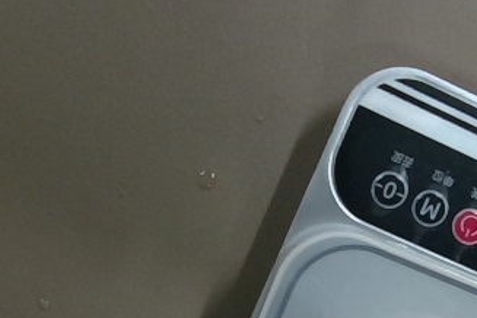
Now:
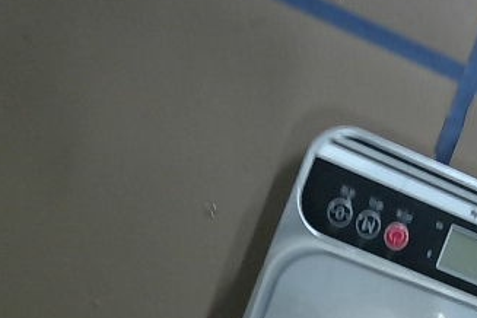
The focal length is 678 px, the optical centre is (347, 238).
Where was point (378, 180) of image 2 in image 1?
[448, 143]
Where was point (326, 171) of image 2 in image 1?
[372, 128]
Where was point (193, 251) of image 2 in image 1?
[180, 236]
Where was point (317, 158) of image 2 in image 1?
[360, 109]
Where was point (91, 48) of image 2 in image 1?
out of view
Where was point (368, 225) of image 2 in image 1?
[430, 208]
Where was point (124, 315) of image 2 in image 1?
out of view
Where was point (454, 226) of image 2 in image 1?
out of view
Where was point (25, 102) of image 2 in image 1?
out of view
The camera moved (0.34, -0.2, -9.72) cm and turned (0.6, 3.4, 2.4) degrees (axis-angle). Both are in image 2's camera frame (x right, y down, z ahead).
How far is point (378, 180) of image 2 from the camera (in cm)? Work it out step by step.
Match in image 1: (448, 143)
Lens distortion: small
Corrected for the turn = (448, 143) rotated by (-0.6, -3.4, -2.4) degrees = (403, 148)
Parallax in y = 148 - 180 = -32 px
Pixels from centre = 148 - 238 = -90 px
Depth = (focal length · move down - pixels from centre · move ahead) / parallax = (678 · (-0.2) - (-90) · (-9.72)) / (-32) = (-135.6 - 874.8) / (-32) = -1010.4 / (-32) = 31.6 cm
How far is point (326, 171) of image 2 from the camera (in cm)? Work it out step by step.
Match in image 1: (372, 128)
Lens distortion: small
Corrected for the turn = (372, 128) rotated by (-0.6, -3.4, -2.4) degrees = (327, 135)
Parallax in y = 135 - 171 = -36 px
Pixels from centre = 135 - 238 = -103 px
Depth = (focal length · move down - pixels from centre · move ahead) / parallax = (678 · (-0.2) - (-103) · (-9.72)) / (-36) = (-135.6 - 1001.16) / (-36) = -1136.76 / (-36) = 31.6 cm
